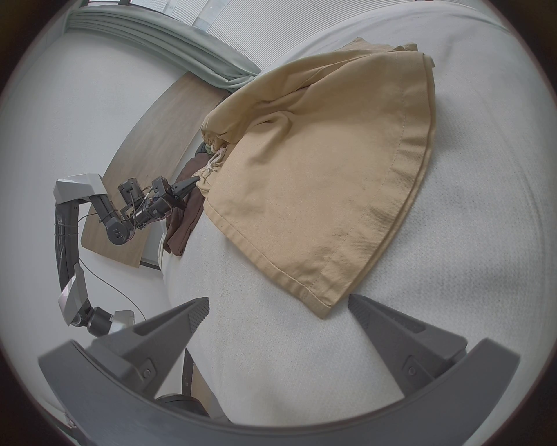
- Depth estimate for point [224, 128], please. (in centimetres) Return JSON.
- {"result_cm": 25.2}
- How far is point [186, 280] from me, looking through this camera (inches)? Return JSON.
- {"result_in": 10.1}
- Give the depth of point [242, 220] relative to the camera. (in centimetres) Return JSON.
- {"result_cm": 14.7}
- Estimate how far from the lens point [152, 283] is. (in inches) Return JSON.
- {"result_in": 27.9}
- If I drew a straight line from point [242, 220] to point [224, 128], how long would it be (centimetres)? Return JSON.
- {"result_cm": 21.9}
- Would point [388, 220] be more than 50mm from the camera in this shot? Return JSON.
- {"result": true}
